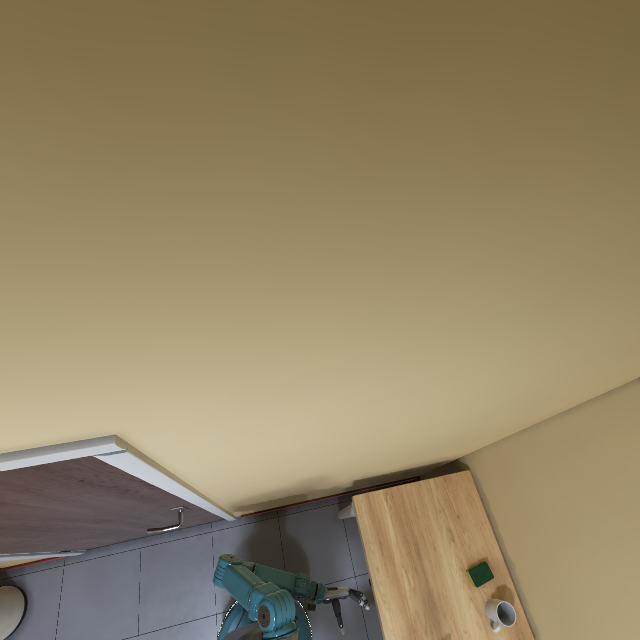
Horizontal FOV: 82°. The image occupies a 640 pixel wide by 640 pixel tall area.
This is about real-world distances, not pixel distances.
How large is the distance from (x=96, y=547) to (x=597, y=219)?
106.55 inches

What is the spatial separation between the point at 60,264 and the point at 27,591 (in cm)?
269.6

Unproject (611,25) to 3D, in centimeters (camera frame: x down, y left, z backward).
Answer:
(-13.7, -13.6, -17.0)

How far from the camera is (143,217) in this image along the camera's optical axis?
0.209 m

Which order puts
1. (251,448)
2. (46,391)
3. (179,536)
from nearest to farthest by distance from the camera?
(46,391) → (251,448) → (179,536)

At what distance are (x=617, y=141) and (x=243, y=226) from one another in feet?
0.803

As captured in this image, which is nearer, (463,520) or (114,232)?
(114,232)

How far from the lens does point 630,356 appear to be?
747 mm

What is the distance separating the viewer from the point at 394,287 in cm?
33.0

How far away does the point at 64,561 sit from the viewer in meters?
2.050

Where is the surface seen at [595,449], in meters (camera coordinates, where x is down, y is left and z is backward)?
(0.400, -0.850, -1.127)

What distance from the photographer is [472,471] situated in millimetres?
1804

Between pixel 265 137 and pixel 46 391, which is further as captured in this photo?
pixel 46 391

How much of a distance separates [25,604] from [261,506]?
132.7 centimetres

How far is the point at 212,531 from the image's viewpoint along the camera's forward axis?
7.222 feet

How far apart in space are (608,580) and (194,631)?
6.465 ft

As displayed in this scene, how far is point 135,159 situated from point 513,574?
6.772 feet

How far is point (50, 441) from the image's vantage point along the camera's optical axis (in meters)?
0.484

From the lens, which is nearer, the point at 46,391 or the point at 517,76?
the point at 517,76

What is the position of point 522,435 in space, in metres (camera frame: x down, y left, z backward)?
(0.453, -0.794, -1.432)

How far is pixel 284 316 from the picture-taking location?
334mm

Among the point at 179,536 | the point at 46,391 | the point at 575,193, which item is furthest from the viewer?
the point at 179,536

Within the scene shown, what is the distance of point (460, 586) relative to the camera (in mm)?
1538
